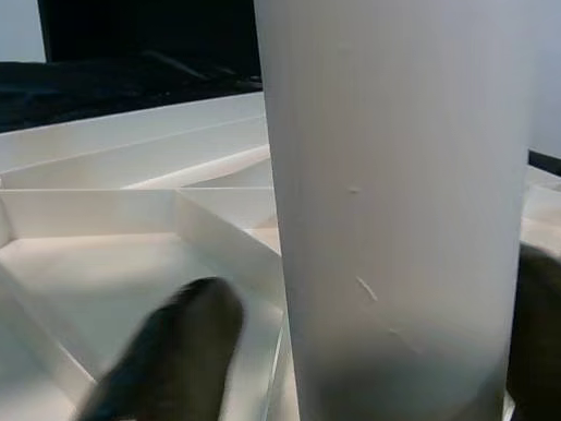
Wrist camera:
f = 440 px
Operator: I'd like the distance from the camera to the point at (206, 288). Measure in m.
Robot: 0.089 m
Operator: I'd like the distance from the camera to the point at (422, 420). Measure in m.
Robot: 0.070 m
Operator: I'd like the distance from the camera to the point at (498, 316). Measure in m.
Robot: 0.069 m
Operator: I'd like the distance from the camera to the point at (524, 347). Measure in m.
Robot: 0.067 m
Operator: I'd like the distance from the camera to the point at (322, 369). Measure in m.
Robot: 0.074 m
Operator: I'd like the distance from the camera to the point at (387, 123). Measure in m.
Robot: 0.060 m
